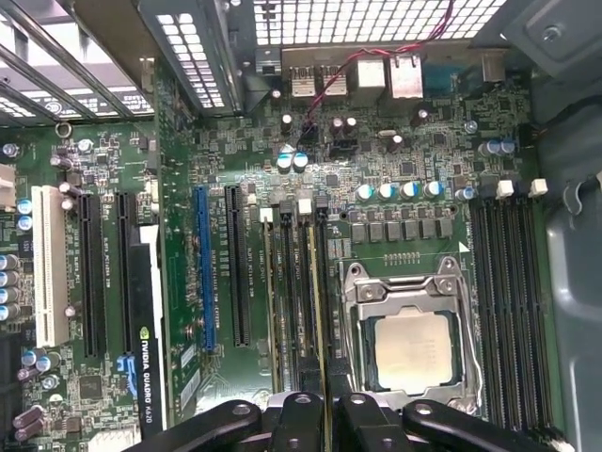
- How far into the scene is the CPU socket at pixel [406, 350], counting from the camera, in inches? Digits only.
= 8.3
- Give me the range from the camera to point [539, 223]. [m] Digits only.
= 0.226
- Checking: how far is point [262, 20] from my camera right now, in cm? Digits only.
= 16.5
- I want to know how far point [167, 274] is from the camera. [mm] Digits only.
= 146
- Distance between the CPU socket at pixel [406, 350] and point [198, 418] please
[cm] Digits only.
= 14.2
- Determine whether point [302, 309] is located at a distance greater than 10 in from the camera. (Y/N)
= N
